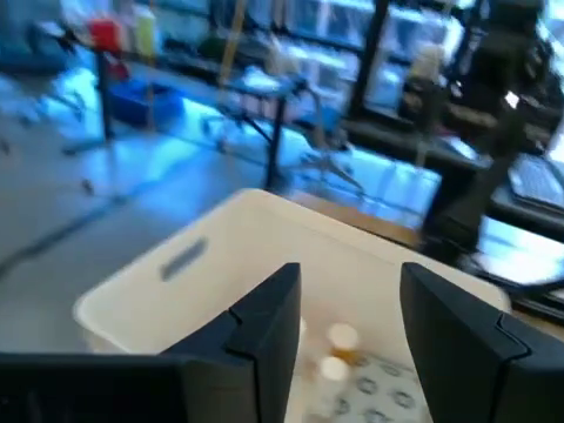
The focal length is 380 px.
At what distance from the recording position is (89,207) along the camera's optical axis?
230.3 centimetres

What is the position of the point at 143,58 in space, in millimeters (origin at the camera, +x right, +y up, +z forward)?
(-780, 870, 2204)

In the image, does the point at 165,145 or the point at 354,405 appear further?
the point at 165,145

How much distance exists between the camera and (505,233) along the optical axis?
1017mm

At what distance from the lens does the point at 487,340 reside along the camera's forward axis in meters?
0.060

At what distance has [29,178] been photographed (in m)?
2.442

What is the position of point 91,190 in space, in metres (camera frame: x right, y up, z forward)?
(-1.193, 0.128, 2.447)

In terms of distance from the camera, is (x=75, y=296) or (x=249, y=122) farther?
(x=249, y=122)

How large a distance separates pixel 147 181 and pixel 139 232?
1.931ft

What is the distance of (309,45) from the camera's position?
3322 millimetres

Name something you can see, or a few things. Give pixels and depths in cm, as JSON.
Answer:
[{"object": "bin", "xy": [160, 293], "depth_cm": 43.3}]

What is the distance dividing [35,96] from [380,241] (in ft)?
12.361

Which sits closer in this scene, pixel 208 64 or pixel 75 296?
pixel 75 296

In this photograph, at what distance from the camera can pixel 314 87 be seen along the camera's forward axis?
2.454 m

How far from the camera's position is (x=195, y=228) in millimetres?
461

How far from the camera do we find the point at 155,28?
2247 mm

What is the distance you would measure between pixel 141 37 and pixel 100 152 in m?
1.011

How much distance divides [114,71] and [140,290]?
11.336 feet
